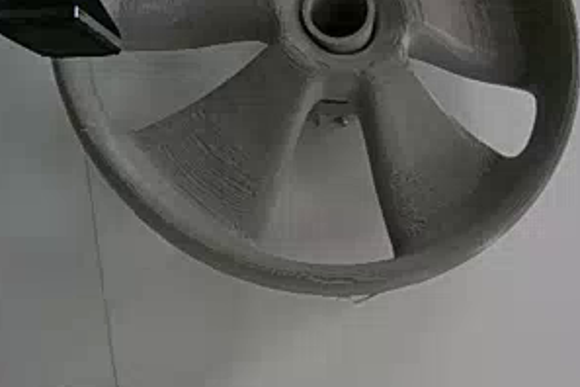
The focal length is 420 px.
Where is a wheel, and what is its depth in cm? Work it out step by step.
Position in the image: (190, 167)
Endpoints: (82, 141), (565, 141)
Size in pixels = 565 − 82 = 483 px
Actual size ≈ 24.3 cm
Depth = focal length × actual size ÷ size in pixels = 420 × 24.3 ÷ 483 = 21.1 cm
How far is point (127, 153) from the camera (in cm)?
20.2
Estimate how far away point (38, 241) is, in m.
0.319
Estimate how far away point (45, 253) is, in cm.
31.8
